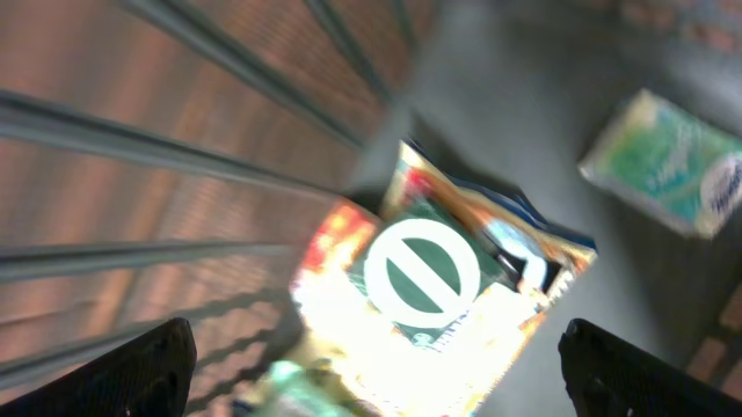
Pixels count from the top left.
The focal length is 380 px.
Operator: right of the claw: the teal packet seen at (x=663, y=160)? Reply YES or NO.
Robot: YES
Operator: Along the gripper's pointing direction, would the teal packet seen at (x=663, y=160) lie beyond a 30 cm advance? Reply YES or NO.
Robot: NO
